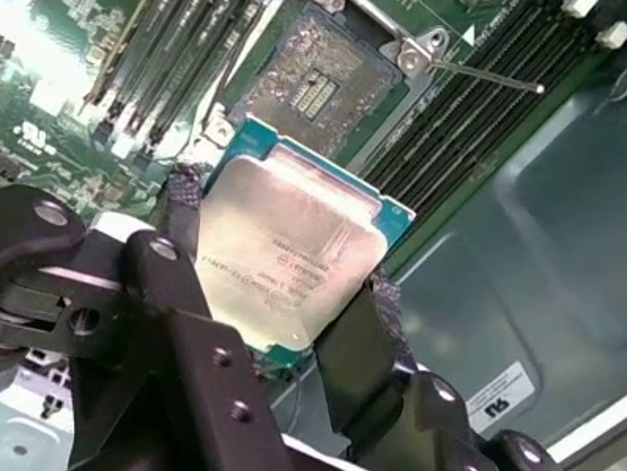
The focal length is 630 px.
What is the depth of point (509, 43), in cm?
25.4
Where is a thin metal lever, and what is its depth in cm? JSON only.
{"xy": [486, 76], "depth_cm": 25.6}
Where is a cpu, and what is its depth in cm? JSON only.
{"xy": [296, 235], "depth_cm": 14.0}
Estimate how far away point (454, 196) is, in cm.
29.4
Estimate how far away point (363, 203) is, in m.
0.143
